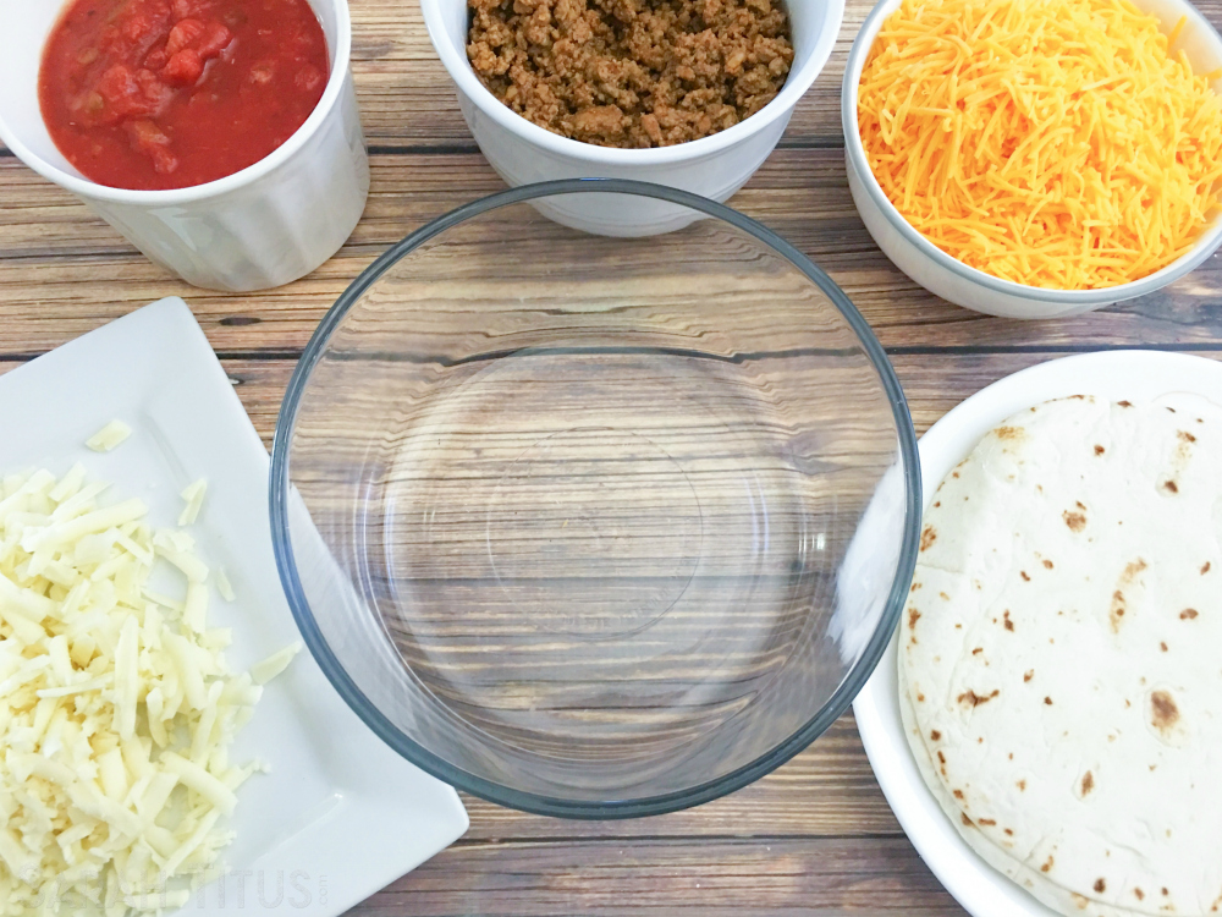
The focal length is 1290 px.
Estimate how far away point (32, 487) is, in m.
0.435
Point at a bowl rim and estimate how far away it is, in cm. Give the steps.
Pixel: (489, 785)
Endpoints: (274, 457), (909, 575)
Size in the image = √((909 − 274)² + (575 − 457)²) = 646 px
Actual size ≈ 20.0 cm
Distance from the camera = focal length × actual size ÷ size in the image = 1290 × 20.0 ÷ 646 = 39.9 cm
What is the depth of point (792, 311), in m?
0.449
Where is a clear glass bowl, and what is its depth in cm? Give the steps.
Pixel: (594, 503)
Endpoints: (276, 449), (912, 556)
Size in the image = √((912 − 276)² + (556 − 449)²) = 645 px
Actual size ≈ 22.7 cm
Distance from the camera = focal length × actual size ÷ size in the image = 1290 × 22.7 ÷ 645 = 45.4 cm
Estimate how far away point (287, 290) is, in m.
0.475
